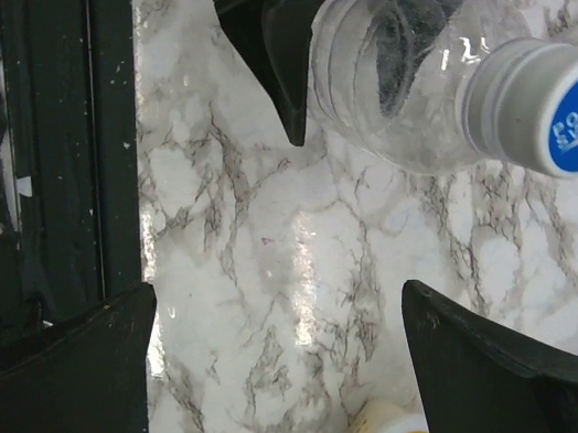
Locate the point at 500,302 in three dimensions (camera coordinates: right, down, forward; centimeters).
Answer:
(20.9, 8.5, 42.0)

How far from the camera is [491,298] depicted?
1.371ft

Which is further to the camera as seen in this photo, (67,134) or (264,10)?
(67,134)

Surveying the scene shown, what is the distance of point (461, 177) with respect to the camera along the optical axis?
400 millimetres

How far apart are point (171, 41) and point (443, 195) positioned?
0.272 m

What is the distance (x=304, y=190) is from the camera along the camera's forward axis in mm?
384

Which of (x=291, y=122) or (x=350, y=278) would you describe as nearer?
(x=291, y=122)

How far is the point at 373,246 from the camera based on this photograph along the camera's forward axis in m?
0.398

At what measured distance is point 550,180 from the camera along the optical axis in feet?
1.343

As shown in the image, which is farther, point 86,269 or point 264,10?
point 86,269

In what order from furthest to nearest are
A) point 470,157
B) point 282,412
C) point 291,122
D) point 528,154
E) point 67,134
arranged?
point 282,412
point 67,134
point 291,122
point 470,157
point 528,154

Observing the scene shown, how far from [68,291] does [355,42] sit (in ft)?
1.076

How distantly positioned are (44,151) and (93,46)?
94 millimetres

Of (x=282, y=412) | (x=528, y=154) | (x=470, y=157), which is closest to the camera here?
(x=528, y=154)

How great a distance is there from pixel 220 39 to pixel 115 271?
0.713 feet

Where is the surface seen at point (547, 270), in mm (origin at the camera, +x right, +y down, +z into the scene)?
(257, 54, 421)

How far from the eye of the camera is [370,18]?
15.9 cm

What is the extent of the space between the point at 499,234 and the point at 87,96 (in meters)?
0.388

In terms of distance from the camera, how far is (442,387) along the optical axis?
10.5 cm

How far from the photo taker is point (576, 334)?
434mm

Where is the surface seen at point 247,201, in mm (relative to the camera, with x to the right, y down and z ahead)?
(-36, -13, 380)

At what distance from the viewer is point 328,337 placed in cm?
40.3

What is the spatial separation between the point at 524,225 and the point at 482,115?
13.80 inches
